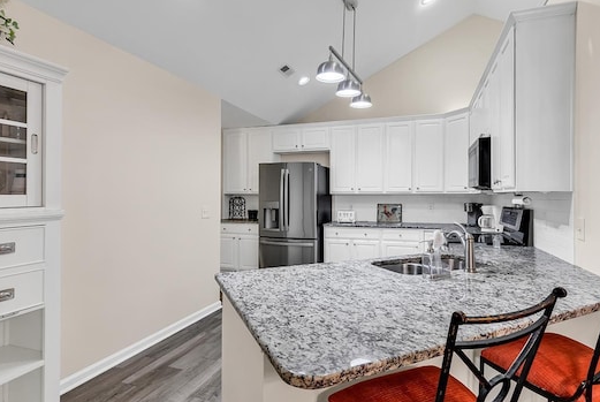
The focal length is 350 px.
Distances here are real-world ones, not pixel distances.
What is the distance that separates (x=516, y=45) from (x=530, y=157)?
0.68 metres

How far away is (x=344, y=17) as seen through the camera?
11.3 ft

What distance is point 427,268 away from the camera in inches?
78.0

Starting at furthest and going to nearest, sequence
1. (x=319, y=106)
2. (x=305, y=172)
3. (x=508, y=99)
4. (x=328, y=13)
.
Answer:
(x=319, y=106) > (x=305, y=172) > (x=328, y=13) > (x=508, y=99)

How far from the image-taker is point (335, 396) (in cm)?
108

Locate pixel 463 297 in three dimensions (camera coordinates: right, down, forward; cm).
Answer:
(64, 38, 137)

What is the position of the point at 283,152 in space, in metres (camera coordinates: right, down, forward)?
(-0.24, -0.75, 5.49)

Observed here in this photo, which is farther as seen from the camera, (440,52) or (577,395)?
(440,52)

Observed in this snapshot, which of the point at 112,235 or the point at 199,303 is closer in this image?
the point at 112,235

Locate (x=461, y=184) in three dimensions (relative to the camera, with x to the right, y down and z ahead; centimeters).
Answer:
(210, -21, 451)

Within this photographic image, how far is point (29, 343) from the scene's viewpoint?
1870 mm

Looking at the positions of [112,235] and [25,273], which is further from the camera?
[112,235]

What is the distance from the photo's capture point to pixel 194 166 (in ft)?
11.9

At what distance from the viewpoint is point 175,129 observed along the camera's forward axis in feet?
11.0

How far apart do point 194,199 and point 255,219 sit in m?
2.08

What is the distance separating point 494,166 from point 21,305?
2.99m

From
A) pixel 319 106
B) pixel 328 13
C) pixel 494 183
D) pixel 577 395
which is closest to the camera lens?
pixel 577 395

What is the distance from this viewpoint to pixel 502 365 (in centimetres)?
131

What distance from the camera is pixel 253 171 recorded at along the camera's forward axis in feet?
18.2

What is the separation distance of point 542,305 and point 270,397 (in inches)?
32.2

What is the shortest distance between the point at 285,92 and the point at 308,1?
5.20ft

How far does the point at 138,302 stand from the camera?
9.84 ft

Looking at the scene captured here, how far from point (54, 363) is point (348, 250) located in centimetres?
351
